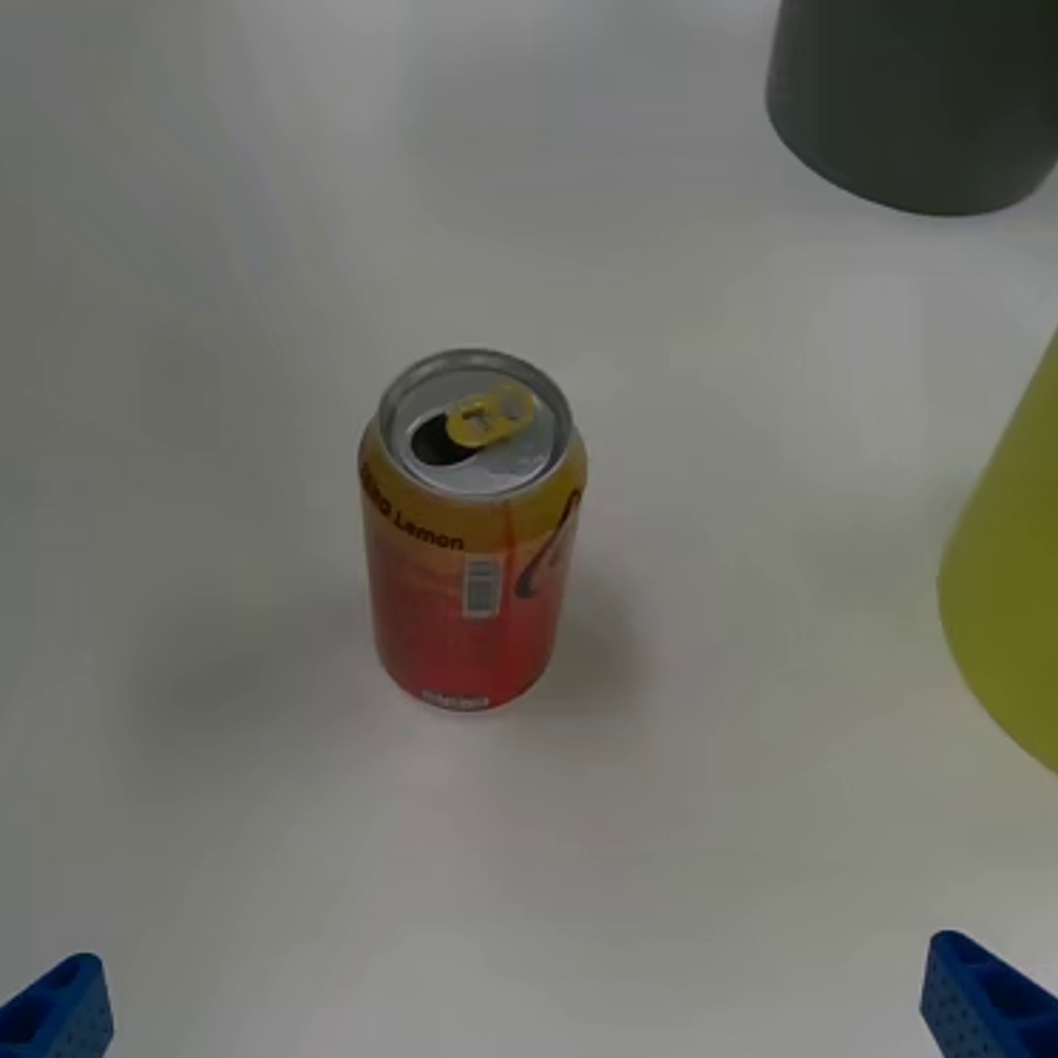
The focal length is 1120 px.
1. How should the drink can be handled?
Grip it gently around the sides and keep it upright, as it is open and could spill or dent.
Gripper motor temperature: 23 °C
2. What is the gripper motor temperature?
23 °C
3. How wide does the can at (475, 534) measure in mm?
60 millimetres.
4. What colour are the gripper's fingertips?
Blue
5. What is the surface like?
It is a smooth, plain, pale grey or white surface.
